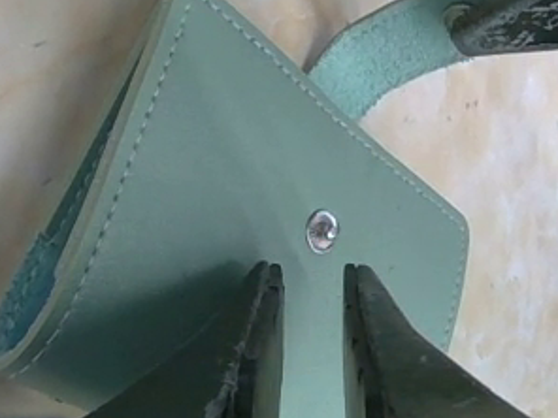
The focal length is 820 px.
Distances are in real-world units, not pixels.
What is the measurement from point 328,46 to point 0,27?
80 mm

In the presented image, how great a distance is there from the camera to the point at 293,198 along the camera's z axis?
6.24 inches

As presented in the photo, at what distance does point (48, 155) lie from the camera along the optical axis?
5.41 inches

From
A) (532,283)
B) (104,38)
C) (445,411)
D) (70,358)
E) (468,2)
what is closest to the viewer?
(445,411)

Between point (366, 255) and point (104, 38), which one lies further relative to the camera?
point (366, 255)

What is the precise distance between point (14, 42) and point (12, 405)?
59 millimetres

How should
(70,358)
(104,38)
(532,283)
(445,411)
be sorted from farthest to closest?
(532,283), (104,38), (70,358), (445,411)

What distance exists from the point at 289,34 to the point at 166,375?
109 mm

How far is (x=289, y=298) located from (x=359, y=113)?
0.06m

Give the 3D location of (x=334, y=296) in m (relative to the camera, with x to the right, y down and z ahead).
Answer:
(0.011, 0.018, 0.167)

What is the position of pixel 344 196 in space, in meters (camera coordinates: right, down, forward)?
(0.014, -0.003, 0.169)

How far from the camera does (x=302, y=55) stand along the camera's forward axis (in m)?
0.19

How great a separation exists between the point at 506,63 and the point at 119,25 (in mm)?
161

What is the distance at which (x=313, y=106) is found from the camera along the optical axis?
6.40 inches

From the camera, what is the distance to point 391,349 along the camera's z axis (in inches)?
3.94

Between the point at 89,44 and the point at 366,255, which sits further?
the point at 366,255

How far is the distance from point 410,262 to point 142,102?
0.264 feet

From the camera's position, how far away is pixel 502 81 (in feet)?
0.87

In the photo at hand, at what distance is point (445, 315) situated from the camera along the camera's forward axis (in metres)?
0.20

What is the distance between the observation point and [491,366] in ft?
0.86

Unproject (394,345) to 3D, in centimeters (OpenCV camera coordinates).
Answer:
(1.5, 1.7, 10.2)

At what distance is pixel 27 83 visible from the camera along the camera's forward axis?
0.440 ft
